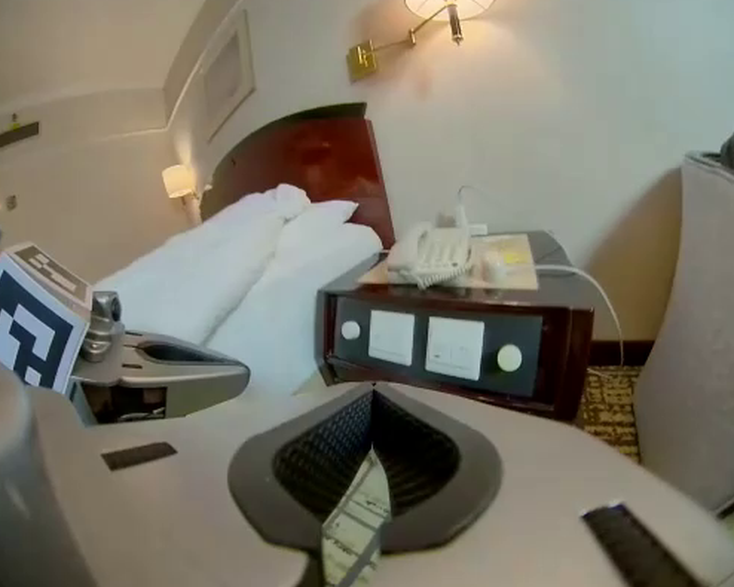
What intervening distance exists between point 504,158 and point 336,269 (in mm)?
586

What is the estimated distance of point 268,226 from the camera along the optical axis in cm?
51.8

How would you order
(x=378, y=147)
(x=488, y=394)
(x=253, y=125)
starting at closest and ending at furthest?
(x=488, y=394), (x=378, y=147), (x=253, y=125)

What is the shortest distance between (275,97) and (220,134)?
0.693 meters

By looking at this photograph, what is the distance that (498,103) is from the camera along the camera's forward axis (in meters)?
0.443

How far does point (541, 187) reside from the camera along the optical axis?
0.495m

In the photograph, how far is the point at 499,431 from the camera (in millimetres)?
62

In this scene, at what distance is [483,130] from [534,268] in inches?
17.98

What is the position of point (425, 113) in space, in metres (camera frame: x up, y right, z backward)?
(0.564, 0.185, -0.562)

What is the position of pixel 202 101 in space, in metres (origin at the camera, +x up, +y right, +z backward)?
(1.450, -1.306, -1.145)

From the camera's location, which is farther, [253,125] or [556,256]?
[253,125]

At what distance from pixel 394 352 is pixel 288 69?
123.3 centimetres

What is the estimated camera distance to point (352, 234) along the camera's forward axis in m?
0.719

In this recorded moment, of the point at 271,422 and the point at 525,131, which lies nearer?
the point at 271,422

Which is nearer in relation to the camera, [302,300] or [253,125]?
[302,300]

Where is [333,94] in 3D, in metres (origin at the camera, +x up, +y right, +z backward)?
(0.775, -0.138, -0.677)

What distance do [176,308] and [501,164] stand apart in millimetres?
832

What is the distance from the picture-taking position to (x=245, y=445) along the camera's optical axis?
55 mm

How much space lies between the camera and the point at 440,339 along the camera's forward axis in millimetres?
344

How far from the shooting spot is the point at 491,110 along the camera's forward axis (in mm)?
464

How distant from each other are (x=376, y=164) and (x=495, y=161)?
0.401 meters

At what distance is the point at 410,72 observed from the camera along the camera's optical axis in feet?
1.676

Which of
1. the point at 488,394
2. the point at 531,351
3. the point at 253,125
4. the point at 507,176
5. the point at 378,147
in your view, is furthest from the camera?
the point at 253,125
